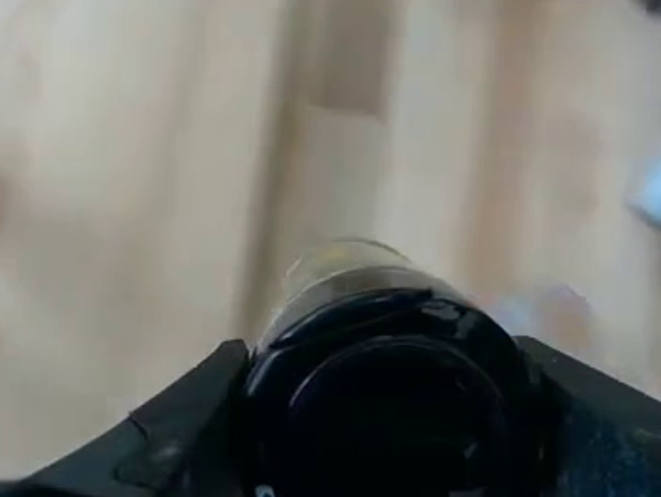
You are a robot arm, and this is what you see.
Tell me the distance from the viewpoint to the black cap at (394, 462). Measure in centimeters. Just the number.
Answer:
8.2
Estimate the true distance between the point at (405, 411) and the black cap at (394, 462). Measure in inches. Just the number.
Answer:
0.3
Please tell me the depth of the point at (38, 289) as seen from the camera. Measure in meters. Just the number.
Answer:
0.302
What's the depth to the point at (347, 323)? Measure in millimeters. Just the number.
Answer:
82
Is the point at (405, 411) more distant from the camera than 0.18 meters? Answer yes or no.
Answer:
No
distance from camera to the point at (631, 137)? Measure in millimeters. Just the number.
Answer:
354
